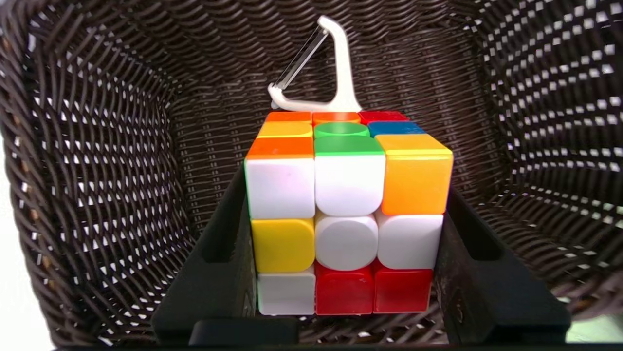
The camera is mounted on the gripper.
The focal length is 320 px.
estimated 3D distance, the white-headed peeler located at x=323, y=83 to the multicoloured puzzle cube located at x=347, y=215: 6.2 inches
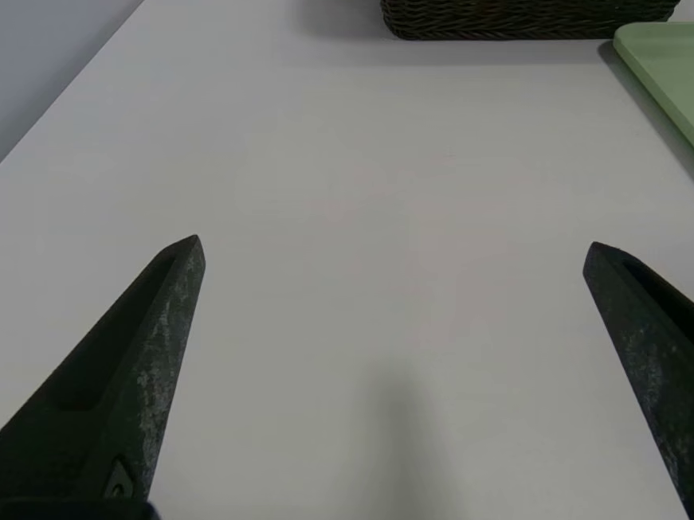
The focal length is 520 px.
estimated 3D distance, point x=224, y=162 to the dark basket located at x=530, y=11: 11.0 inches
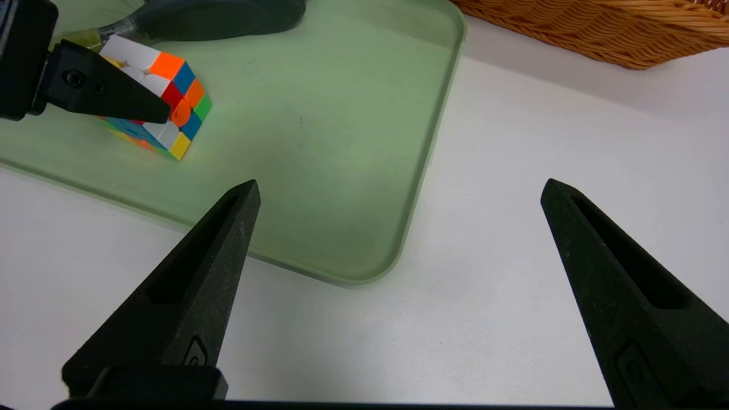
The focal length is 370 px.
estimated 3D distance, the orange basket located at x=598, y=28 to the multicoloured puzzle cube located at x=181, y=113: 13.2 inches
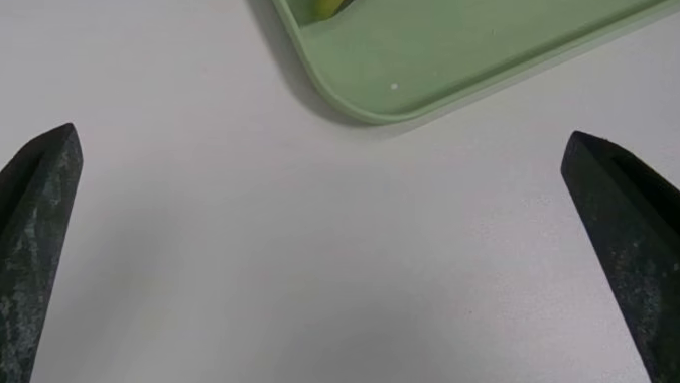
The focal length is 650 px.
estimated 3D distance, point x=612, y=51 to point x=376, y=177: 5.2 inches
